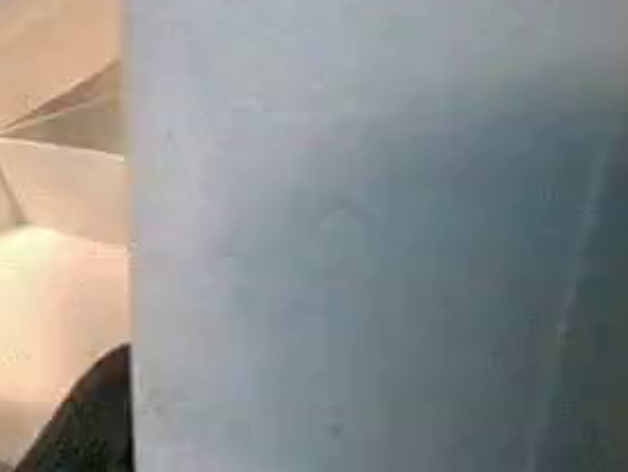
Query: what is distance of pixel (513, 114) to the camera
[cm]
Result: about 4.6 centimeters
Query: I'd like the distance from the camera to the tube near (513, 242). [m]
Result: about 0.048 meters
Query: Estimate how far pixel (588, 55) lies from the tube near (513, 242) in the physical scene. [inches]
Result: about 0.4 inches
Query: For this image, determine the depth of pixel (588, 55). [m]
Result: about 0.045 meters
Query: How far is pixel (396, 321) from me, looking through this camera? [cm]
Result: about 5.0 centimeters
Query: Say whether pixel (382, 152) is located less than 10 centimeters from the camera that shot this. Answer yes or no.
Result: yes
